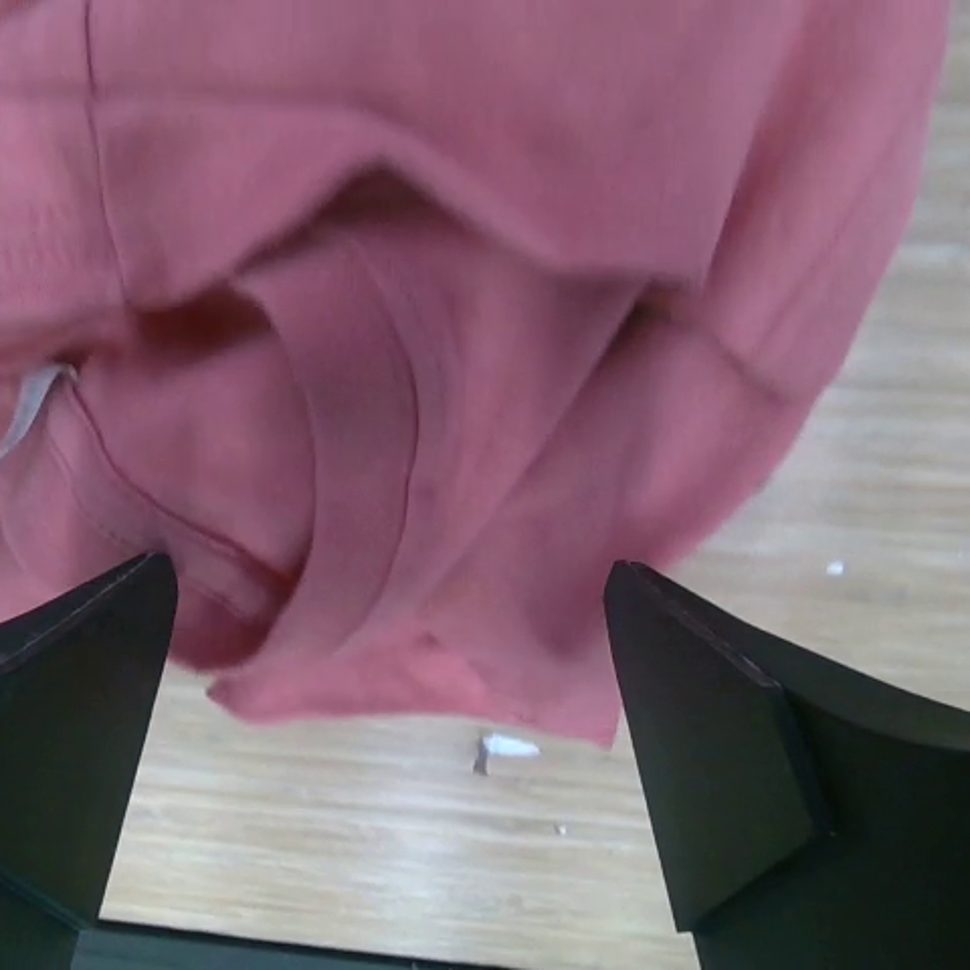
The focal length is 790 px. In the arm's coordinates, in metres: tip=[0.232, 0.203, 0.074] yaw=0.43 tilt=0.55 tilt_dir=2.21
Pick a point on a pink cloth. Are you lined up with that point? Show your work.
Pink cloth: at (443, 304)
Spot straight below the gripper: (385, 575)
Error right in the picture ≈ 0.009 m
Error up in the picture ≈ 0.051 m
Picture right, in the arm's axes = (cos(yaw), sin(yaw)) = (cos(0.43), sin(0.43)) = (0.909, 0.417)
Picture up, in the arm's axes = (-sin(yaw), cos(yaw)) = (-0.417, 0.909)
Move = error right × picture right + error up × picture up = 0.009 × (0.909, 0.417) + 0.051 × (-0.417, 0.909) = (-0.013, 0.050) m
Target = tip + move = (0.232, 0.203) + (-0.013, 0.050) = (0.219, 0.253) m
Distance to move = √((-0.013)² + 0.050²) = 0.052 m
Lined up (within 0.02 m)? 0.052 ≥ 0.02, so no
